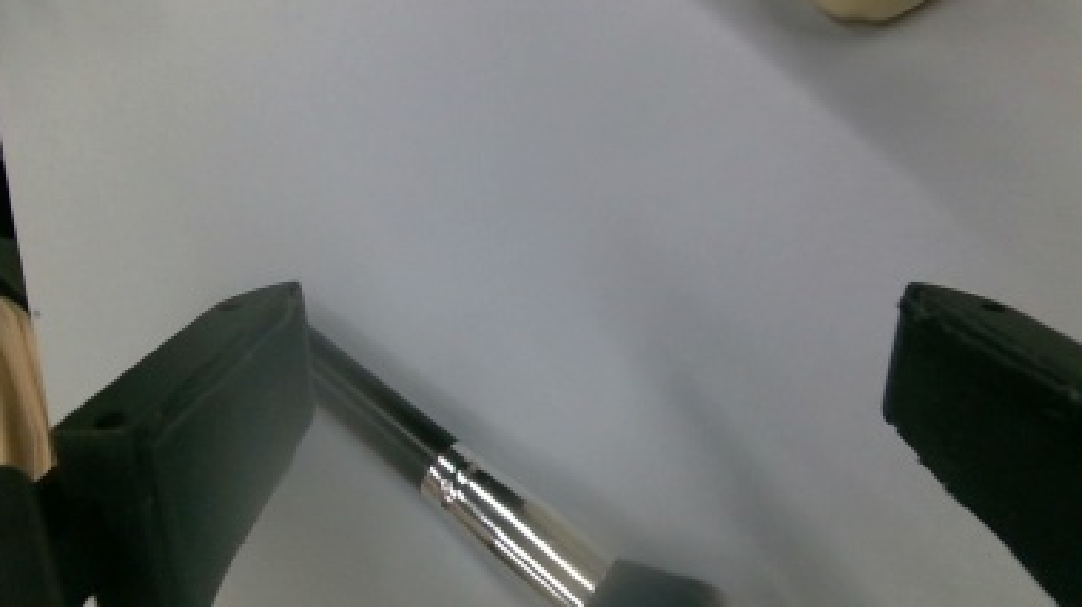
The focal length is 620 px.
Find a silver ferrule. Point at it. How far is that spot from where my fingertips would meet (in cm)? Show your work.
Where the fingertips would meet: at (588, 299), depth ≈ 11.2 cm
Silver ferrule: at (516, 528), depth ≈ 15.3 cm
Ahead = object depth - fingertip depth = 15.3 - 11.2 = 4.1 cm
Right of the fingertips ≈ -1.5 cm
Down from the fingertips ≈ 5.9 cm
Distance = sqrt(ahead^2 + right^2 + down^2) = sqrt(4.1^2 + (-1.5)^2 + 5.9^2) = 7.3 cm
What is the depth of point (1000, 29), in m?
0.199
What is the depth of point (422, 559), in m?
0.168
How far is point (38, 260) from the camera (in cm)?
23.5
